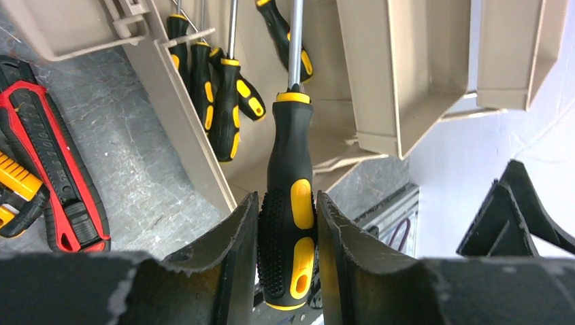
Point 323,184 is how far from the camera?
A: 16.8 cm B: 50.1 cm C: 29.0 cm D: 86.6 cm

C: 29.0 cm

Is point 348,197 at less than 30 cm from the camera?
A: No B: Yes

A: No

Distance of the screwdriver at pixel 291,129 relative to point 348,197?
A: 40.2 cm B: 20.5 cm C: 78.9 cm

A: 40.2 cm

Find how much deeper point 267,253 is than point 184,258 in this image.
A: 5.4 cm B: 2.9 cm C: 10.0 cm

A: 5.4 cm

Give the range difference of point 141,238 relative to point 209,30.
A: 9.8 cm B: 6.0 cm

A: 9.8 cm

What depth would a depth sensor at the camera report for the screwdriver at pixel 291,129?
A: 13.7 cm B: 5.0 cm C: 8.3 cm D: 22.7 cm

A: 13.7 cm

